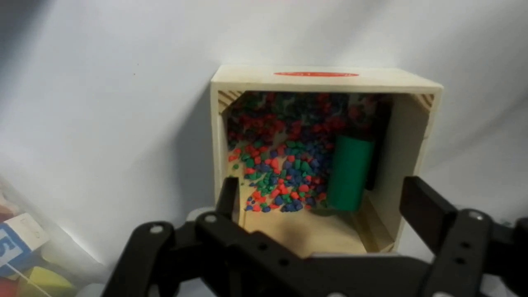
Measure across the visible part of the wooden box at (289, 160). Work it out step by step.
True span ≈ 12.8 cm
Edge pixels: (213, 159), (420, 164)
Span in pixels = √((420 - 213)² + (164 - 159)²) = 207 px
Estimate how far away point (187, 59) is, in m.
0.218
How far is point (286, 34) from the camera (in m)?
0.212
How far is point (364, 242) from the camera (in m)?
0.237
